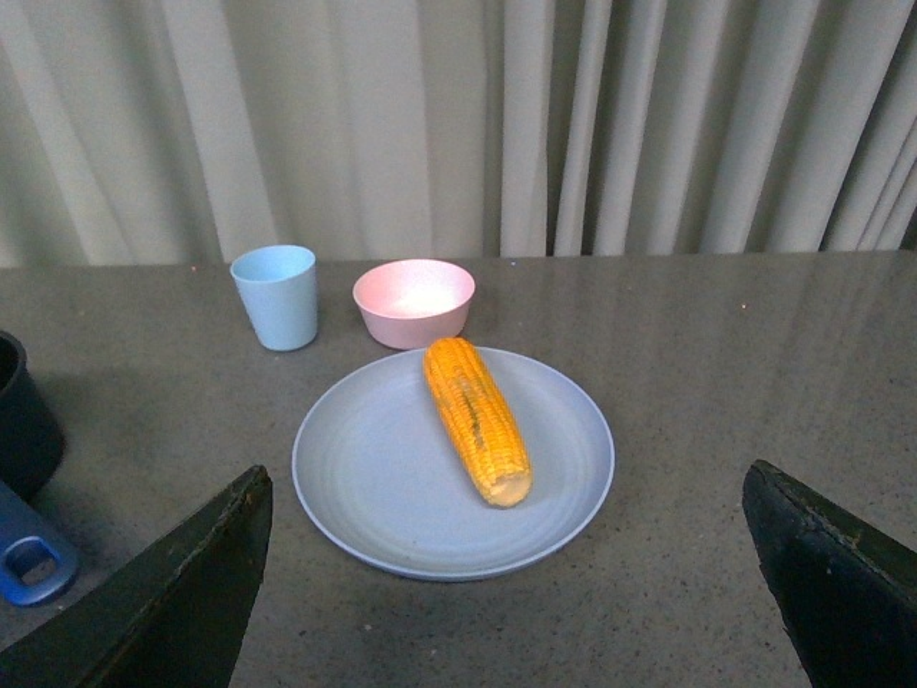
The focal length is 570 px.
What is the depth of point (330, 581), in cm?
34.0
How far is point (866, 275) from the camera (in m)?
0.664
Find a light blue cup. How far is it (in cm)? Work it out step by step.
Position in the image: (278, 293)
Edge pixels: (267, 247), (300, 348)
Apparent size = √((300 - 267)² + (348 - 247)²) = 106 px
Real size ≈ 10.2 cm
Distance = focal length · real size / apparent size = 570 · 10.2 / 106 = 54.8 cm
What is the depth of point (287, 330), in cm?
53.0
